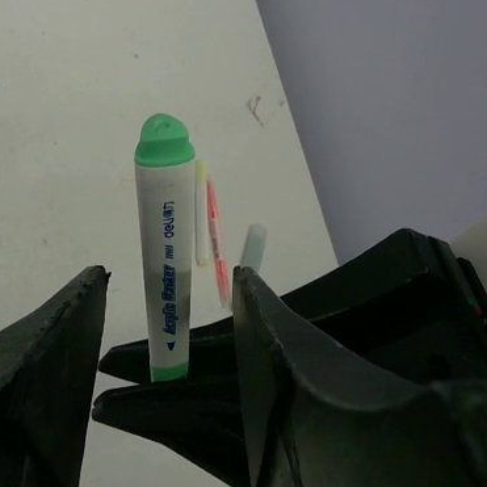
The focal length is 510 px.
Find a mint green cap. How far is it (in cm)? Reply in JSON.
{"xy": [164, 146], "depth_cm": 11.1}
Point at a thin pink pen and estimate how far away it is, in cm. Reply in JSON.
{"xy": [219, 280], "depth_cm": 57.7}
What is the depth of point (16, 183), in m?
0.436
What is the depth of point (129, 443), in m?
0.448
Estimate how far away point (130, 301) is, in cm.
48.7
